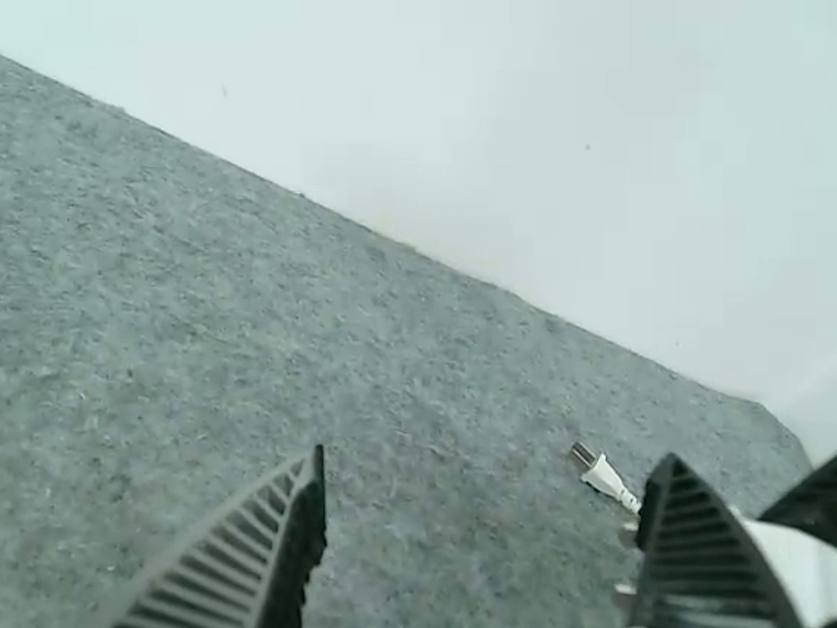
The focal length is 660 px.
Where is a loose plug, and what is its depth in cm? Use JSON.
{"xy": [600, 475], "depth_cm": 41.2}
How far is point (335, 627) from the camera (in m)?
0.236
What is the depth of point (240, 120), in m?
0.429
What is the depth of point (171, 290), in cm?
30.7
